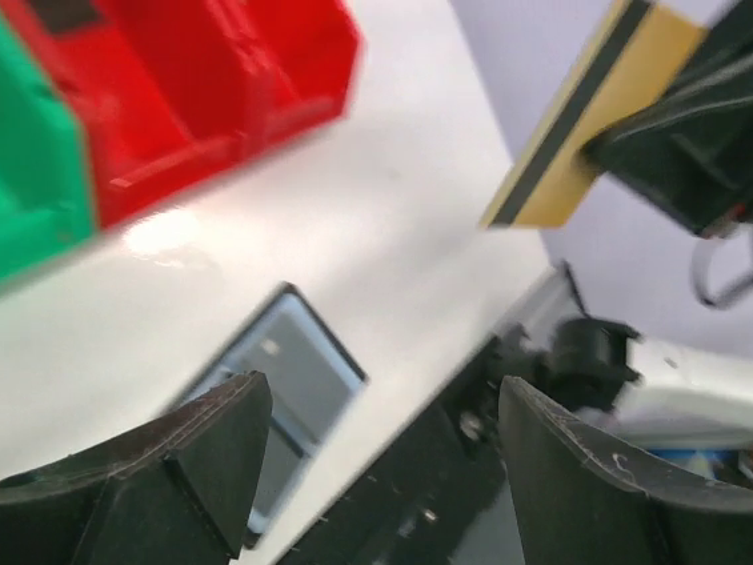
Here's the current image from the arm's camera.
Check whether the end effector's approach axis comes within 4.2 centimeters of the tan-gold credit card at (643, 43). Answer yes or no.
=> no
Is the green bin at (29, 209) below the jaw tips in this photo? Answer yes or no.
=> no
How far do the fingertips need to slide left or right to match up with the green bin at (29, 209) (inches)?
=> left by 6.5 inches
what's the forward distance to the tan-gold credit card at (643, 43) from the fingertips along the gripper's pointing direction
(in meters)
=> 0.091 meters
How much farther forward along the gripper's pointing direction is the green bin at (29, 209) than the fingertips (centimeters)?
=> 10.6 centimeters
